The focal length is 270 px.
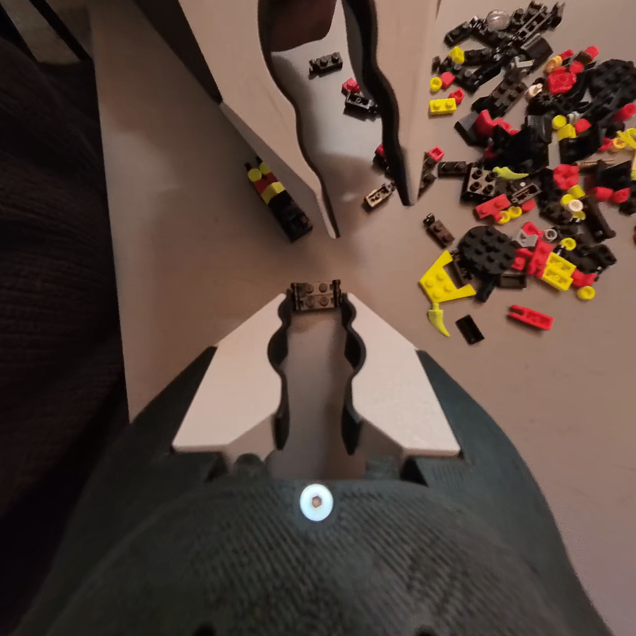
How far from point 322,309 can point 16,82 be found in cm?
17.4

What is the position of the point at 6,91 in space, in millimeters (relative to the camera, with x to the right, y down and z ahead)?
(-133, -97, 114)

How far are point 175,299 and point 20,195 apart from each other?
0.244 feet

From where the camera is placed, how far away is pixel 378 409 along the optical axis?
72 mm

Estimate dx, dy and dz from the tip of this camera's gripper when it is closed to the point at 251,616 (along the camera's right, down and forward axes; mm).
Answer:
(-9, 57, -115)

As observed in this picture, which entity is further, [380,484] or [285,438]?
[285,438]

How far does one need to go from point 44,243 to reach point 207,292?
0.072 metres

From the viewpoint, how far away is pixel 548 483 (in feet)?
0.487

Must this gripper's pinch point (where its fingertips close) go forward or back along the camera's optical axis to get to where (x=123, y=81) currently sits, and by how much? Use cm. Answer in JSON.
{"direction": "forward", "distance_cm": 2.4}

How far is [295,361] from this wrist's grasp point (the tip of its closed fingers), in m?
0.042

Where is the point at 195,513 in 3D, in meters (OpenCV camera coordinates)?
(-0.022, 0.035, 0.048)

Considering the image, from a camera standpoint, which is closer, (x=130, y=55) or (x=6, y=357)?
(x=6, y=357)

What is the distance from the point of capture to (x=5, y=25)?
0.219 m

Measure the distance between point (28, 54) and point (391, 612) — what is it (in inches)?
16.40

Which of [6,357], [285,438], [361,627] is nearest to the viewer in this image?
[361,627]

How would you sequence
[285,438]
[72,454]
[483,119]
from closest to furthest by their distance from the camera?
1. [285,438]
2. [72,454]
3. [483,119]

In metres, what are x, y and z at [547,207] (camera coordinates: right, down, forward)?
(0.141, -0.068, 0.164)

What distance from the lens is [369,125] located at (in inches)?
6.83

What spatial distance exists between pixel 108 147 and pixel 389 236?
7.44 inches

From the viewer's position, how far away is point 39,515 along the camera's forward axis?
5.40 inches

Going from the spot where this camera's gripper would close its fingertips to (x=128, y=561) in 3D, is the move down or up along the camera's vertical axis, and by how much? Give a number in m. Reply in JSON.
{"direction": "down", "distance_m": 0.053}

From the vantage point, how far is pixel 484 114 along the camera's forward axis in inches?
6.36

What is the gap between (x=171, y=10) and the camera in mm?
80

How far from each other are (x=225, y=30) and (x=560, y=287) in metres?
0.199

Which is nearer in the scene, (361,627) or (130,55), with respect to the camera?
(361,627)

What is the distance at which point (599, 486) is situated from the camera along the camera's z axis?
0.148 metres

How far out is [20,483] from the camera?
0.119 m
